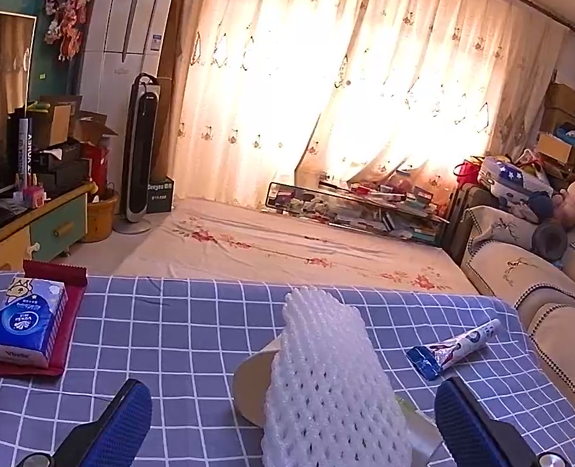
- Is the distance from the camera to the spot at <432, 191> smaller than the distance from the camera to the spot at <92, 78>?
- no
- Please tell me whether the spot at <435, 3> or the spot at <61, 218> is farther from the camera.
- the spot at <435, 3>
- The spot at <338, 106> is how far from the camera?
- ~266 centimeters
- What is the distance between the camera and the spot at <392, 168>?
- ~280 centimeters
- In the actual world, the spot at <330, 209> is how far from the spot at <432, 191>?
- ~86 centimeters
